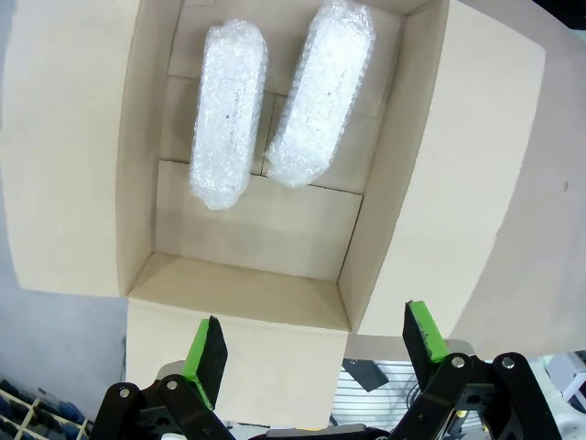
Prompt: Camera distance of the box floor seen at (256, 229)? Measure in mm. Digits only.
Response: 397

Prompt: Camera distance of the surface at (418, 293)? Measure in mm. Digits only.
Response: 323

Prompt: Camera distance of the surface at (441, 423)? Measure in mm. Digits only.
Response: 69

